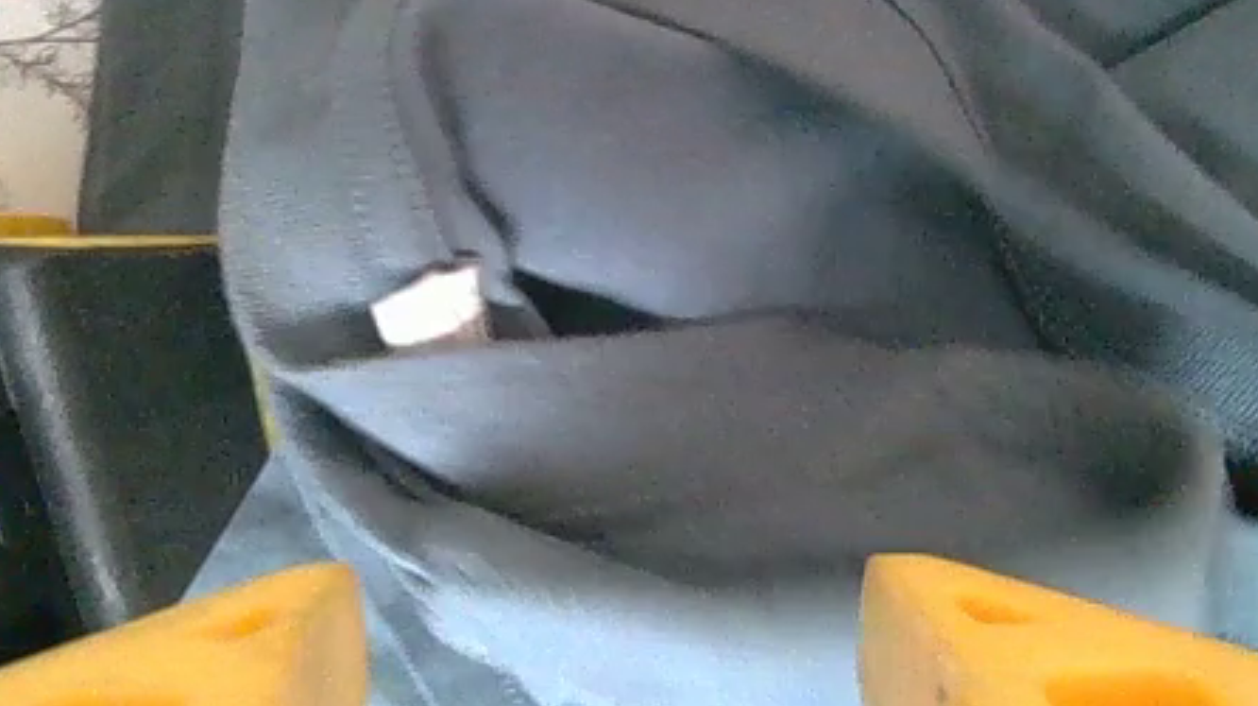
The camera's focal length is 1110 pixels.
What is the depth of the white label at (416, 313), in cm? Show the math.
Physical size ~ 1.4 cm
Opposite edges: (374, 323), (482, 299)
Size in the image = sqrt((482 - 374)**2 + (323 - 299)**2) = 111 px
Depth = focal length * physical size / size in the image = 1110 * 1.4 / 111 = 14.0 cm
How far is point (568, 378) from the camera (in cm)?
14.3
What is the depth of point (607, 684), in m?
0.139
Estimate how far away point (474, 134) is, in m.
0.151
